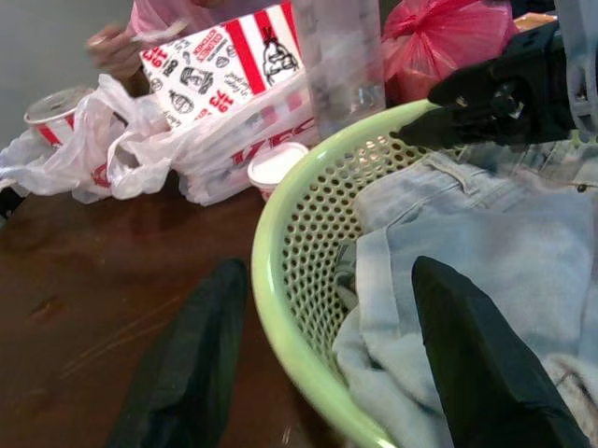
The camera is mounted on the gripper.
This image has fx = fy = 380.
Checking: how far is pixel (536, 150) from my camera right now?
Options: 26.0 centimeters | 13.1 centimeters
26.0 centimeters
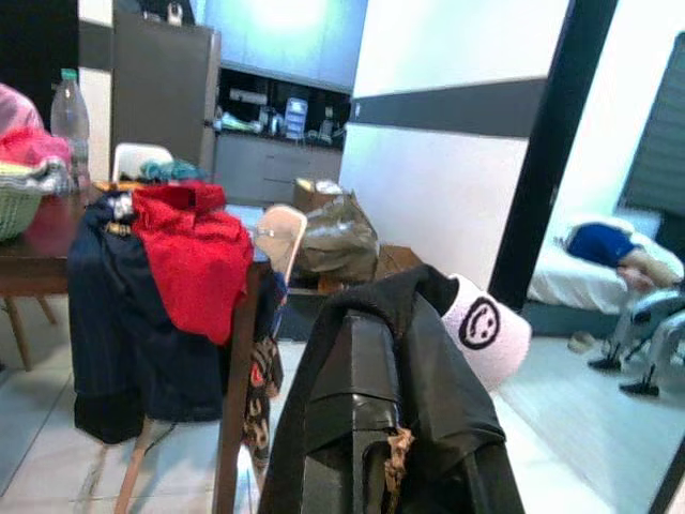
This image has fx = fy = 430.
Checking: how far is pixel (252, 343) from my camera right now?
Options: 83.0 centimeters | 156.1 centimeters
83.0 centimeters
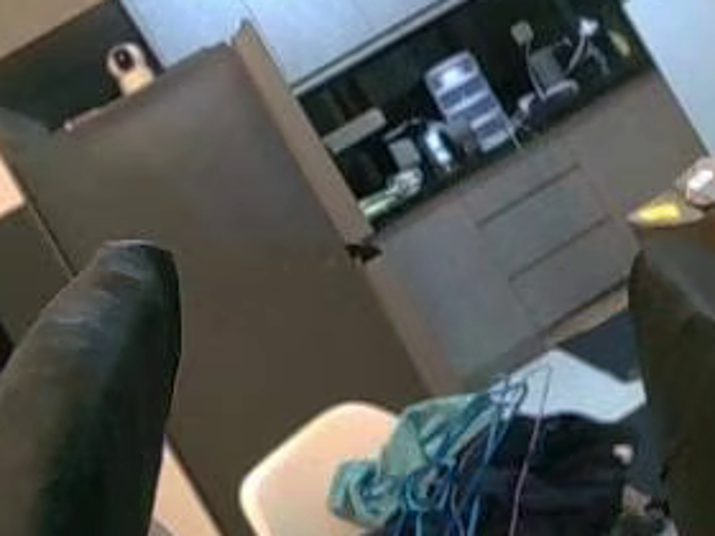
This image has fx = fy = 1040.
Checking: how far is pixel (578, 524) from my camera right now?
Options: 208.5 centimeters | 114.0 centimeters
114.0 centimeters
